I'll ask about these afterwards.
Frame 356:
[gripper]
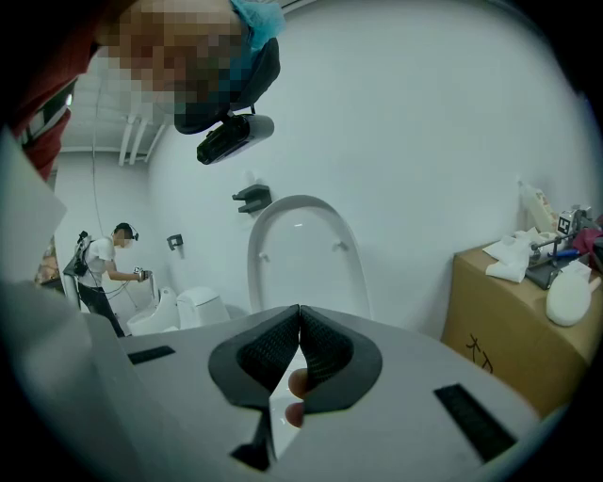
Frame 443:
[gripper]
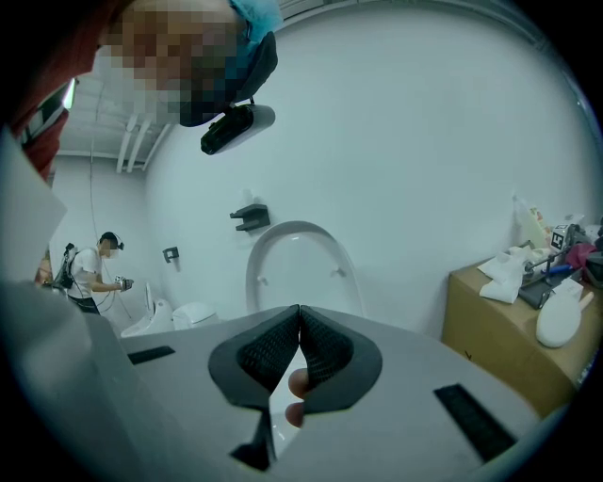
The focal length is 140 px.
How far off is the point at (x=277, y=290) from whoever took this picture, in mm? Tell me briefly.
456 millimeters from the camera.
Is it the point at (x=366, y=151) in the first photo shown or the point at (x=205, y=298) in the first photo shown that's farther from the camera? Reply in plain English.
The point at (x=205, y=298) in the first photo shown, I'd say.
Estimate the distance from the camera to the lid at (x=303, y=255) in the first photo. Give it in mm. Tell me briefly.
Maybe 435 millimeters.
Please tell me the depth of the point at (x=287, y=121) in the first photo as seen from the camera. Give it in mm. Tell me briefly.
It's about 560 millimeters away.
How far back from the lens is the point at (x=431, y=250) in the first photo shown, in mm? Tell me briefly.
Somewhere near 434 millimeters.
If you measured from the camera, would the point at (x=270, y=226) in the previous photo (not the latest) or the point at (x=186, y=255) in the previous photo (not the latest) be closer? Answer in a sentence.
That's the point at (x=270, y=226) in the previous photo (not the latest).
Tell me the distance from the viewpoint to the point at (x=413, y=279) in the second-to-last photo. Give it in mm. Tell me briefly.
It's 477 millimeters away.
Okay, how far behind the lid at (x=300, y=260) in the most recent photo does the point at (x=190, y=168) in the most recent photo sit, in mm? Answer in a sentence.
The point at (x=190, y=168) in the most recent photo sits 467 millimeters further back.
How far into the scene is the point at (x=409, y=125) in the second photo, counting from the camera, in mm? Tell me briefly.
Somewhere near 401 millimeters.
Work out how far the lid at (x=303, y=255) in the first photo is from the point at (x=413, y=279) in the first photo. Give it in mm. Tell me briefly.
Close to 456 millimeters.
